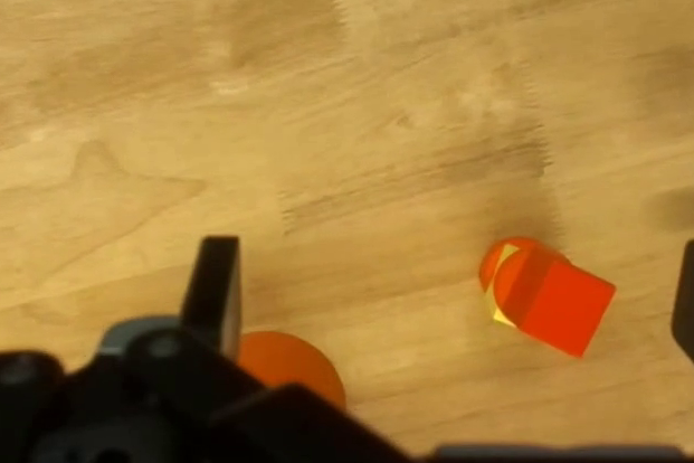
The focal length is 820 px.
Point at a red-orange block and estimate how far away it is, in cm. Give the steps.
Position in the image: (547, 295)
Opposite edges: (522, 331), (559, 254)
Span in the image = √((559 - 522)² + (331 - 254)²) = 85 px
Physical span ≈ 3.4 cm
Distance = focal length · physical span / span in the image = 820 · 3.4 / 85 = 32.8 cm
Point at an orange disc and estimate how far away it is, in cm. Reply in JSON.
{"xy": [278, 357], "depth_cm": 38.2}
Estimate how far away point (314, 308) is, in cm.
40.8
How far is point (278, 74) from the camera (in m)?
0.40
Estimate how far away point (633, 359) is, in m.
0.41
